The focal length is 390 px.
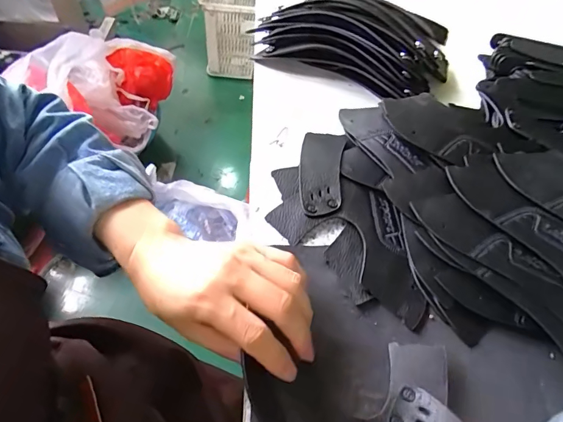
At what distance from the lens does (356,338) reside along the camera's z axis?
10.63 inches

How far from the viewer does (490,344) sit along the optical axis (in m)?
0.272

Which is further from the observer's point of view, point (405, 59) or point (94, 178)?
point (405, 59)

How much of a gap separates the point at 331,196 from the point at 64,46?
3.618ft

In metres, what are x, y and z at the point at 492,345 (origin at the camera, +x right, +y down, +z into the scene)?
(0.146, 0.094, 0.272)

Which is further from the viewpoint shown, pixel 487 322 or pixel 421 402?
pixel 487 322

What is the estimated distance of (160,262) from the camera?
0.254 metres

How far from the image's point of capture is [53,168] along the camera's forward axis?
29.4 cm

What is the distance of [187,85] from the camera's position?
1.747m

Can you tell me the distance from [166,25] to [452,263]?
80.86 inches

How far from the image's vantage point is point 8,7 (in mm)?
1355

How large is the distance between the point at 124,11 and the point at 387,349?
2099mm

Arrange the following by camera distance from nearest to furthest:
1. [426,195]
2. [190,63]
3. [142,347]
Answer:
[426,195]
[142,347]
[190,63]

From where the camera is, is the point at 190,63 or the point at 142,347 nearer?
the point at 142,347

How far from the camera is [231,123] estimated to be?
162.8 cm

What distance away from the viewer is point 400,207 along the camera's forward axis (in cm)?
31.7

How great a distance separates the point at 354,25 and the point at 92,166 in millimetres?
325

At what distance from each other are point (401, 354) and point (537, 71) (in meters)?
0.365

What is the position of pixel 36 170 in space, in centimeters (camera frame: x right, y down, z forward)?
(-18.2, -3.0, 28.9)

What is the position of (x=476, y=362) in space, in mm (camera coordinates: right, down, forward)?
(135, 105, 270)

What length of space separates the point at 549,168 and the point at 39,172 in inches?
15.41

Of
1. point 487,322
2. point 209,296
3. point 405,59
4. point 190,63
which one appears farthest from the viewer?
point 190,63

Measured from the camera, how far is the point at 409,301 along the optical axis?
28.5 centimetres
